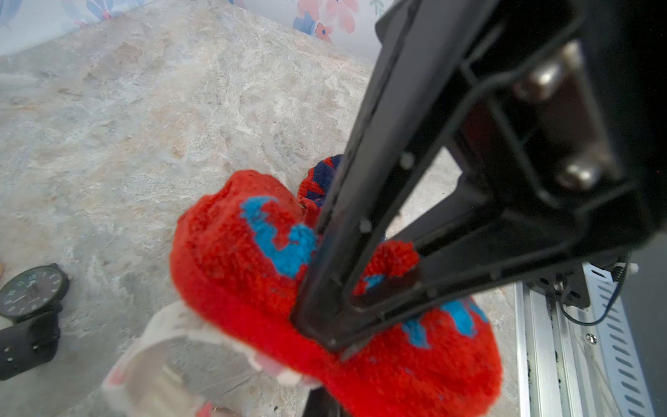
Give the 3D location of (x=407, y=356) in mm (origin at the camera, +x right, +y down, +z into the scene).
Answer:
(19, 35, 63)

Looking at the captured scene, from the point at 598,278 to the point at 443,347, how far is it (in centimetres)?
39.1

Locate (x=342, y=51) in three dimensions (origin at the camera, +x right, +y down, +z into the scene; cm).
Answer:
(1.8, -29.2, 51.1)

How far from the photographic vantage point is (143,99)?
13.66 inches

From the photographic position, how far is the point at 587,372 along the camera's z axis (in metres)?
0.241

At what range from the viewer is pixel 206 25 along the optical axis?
1.567 feet

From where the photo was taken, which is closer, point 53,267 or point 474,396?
point 474,396

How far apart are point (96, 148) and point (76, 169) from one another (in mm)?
31

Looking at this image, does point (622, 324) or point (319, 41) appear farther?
point (319, 41)

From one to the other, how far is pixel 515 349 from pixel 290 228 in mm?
291

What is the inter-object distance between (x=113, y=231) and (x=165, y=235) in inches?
1.79

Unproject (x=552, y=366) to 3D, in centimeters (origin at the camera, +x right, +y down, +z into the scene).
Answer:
(21.4, 14.5, 24.0)

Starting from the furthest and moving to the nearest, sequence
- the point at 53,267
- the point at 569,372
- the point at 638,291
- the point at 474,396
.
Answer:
the point at 638,291 > the point at 569,372 > the point at 53,267 > the point at 474,396

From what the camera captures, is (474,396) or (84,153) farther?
(84,153)

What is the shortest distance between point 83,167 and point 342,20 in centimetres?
50.7

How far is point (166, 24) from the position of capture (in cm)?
45.7

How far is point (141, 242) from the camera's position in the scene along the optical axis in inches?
9.56

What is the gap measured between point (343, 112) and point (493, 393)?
0.388 metres

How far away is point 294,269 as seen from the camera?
0.062 metres

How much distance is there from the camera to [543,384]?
230 millimetres

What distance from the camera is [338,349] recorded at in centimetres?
6.4

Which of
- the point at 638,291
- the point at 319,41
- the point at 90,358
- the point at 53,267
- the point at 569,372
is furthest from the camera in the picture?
the point at 319,41

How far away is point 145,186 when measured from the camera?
277 millimetres
